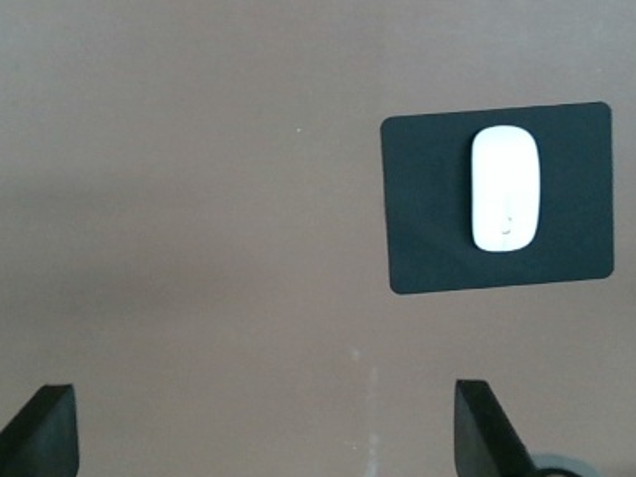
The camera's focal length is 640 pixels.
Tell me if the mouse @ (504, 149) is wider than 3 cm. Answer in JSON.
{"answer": true}

